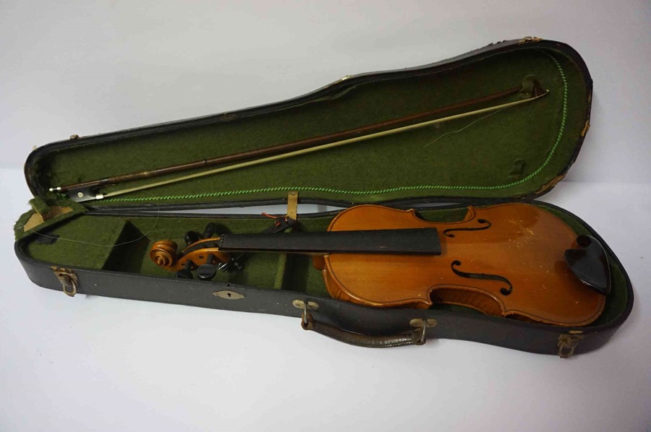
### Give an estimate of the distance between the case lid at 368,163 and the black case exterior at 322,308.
approx. 222 mm

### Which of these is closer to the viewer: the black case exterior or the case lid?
the black case exterior

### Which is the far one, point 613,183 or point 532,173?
point 613,183

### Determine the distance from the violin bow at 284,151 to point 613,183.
approx. 555 mm

